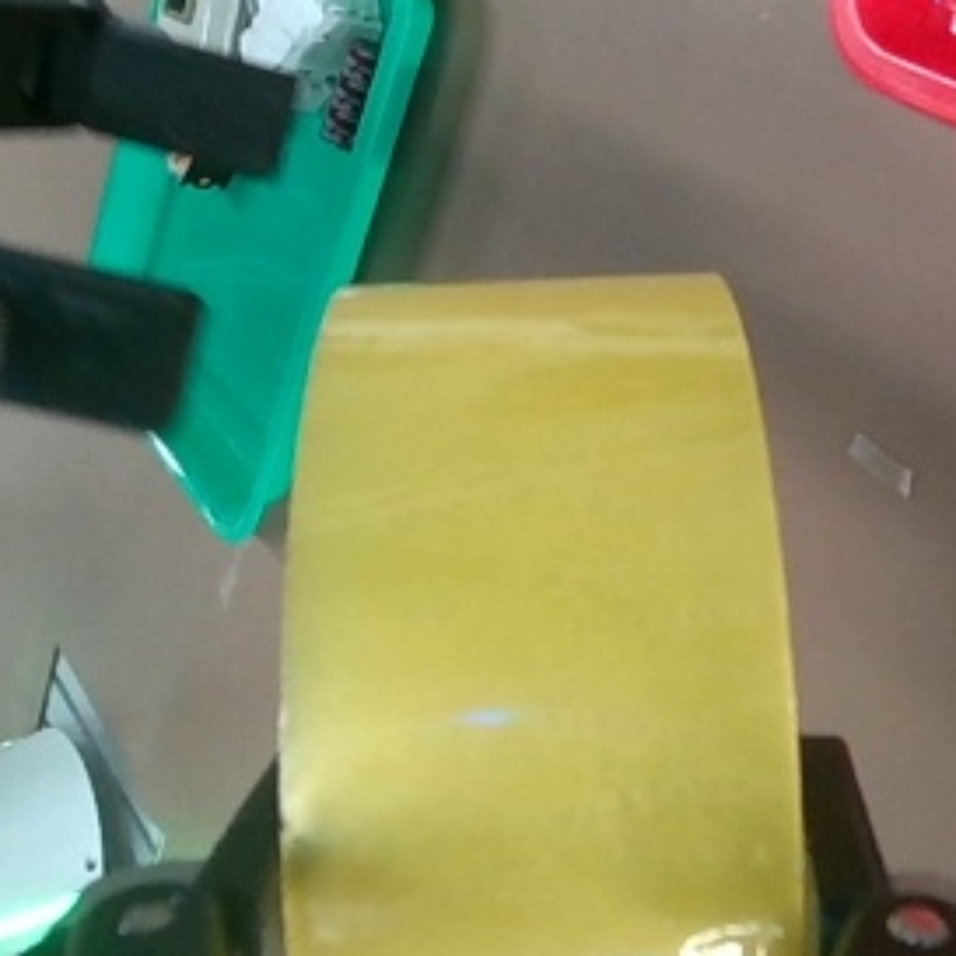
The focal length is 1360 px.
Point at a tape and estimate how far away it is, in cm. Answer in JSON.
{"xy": [544, 849], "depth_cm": 12.6}
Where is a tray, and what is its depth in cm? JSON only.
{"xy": [257, 246], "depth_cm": 76.4}
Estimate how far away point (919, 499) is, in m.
0.46
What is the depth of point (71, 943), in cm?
11.1
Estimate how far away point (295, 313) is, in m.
0.72
